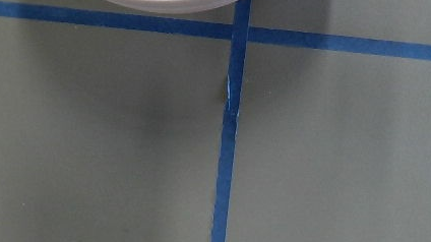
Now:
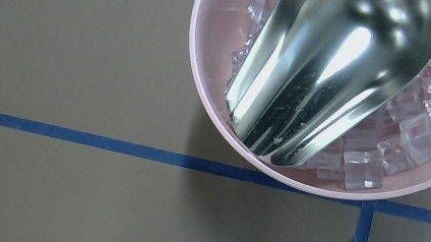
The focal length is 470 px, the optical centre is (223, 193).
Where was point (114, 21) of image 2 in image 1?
out of view
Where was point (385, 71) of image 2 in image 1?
out of view
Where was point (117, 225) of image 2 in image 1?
out of view
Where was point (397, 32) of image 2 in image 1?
out of view
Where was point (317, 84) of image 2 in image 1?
out of view
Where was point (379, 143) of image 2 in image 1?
out of view
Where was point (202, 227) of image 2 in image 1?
[54, 86]
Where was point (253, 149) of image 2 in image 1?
out of view
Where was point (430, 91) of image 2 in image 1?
out of view
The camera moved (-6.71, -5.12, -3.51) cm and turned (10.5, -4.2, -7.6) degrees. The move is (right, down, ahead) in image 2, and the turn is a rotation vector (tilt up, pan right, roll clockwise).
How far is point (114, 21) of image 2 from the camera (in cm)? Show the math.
In image 1: out of view, so can't triangulate
Depth ~ 39.7 cm
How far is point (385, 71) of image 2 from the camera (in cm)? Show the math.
In image 1: out of view, so can't triangulate
Depth ~ 29.1 cm
